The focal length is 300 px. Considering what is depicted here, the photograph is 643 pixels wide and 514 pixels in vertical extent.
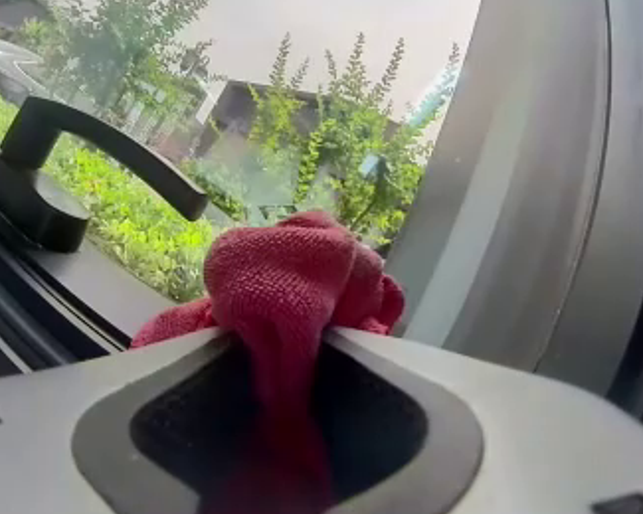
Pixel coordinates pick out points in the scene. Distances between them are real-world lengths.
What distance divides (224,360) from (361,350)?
39mm

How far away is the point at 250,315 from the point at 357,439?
0.051 metres

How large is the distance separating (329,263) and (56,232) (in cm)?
12.5

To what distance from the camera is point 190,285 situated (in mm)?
526

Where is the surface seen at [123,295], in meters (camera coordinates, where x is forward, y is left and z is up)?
(0.122, 0.090, -0.021)

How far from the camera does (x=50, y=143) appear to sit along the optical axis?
0.365 ft

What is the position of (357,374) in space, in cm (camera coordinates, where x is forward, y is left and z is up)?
(8.5, -1.0, -3.3)

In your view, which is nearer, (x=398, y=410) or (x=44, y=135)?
(x=398, y=410)

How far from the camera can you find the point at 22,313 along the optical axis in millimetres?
81

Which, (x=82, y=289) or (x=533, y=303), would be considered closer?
(x=82, y=289)

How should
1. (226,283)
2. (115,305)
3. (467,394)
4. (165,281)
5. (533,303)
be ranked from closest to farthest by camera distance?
(467,394)
(226,283)
(115,305)
(533,303)
(165,281)

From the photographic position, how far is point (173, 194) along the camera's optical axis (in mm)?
109

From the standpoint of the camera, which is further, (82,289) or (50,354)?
(82,289)

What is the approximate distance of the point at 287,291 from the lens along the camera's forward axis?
89 millimetres

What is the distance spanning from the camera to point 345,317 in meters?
0.109

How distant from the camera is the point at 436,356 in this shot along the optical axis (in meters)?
0.088

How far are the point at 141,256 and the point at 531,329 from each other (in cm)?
56.9

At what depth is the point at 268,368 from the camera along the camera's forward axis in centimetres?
9.3

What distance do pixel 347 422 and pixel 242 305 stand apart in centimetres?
4.9

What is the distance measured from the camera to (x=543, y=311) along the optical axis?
0.600 ft

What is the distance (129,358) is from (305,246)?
0.062 meters

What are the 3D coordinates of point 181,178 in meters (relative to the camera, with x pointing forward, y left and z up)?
(0.108, 0.056, 0.030)

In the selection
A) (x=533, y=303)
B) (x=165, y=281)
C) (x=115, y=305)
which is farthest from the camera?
(x=165, y=281)
